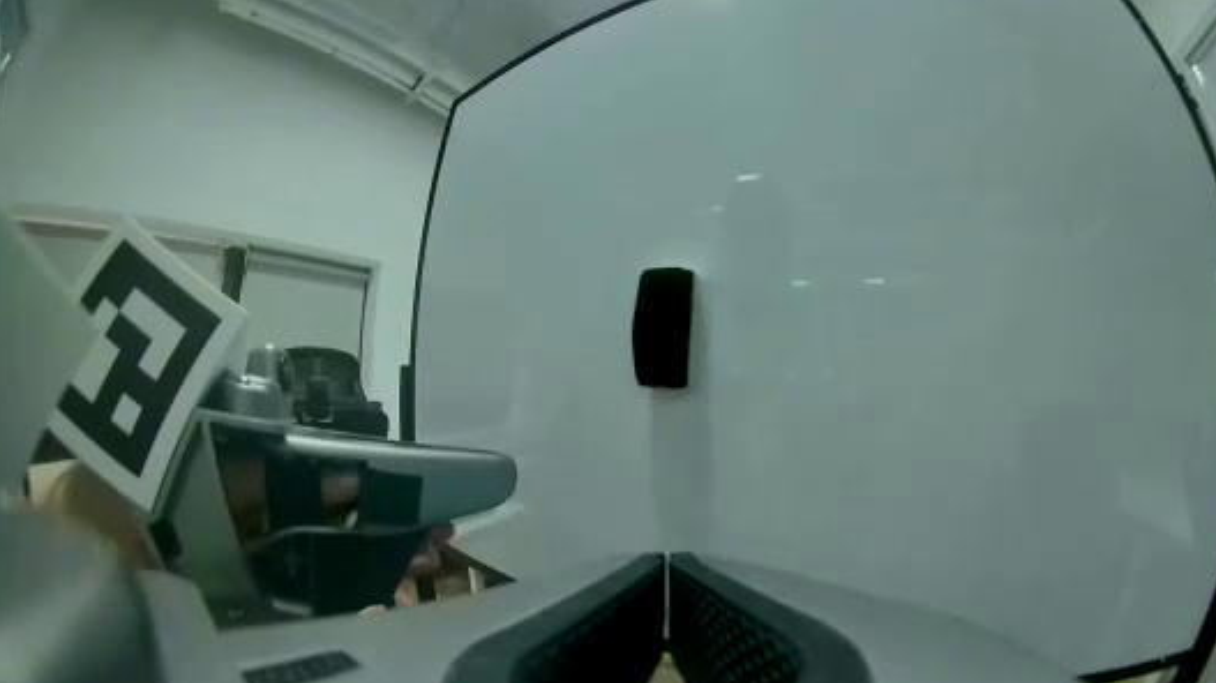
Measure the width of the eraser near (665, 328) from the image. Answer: approx. 5.3 cm
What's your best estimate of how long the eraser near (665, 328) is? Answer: approx. 11.0 cm
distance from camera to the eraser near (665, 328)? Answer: approx. 31.2 cm
